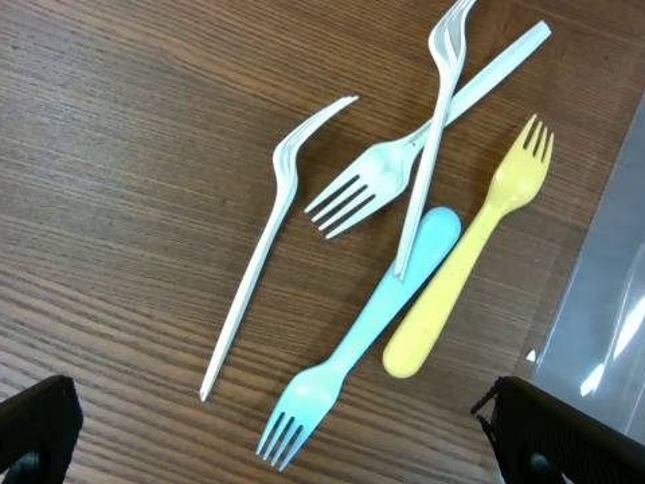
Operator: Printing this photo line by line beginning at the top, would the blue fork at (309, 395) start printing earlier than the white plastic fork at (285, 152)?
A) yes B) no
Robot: B
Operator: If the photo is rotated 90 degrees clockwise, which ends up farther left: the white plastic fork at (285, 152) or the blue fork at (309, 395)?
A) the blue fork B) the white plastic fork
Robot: A
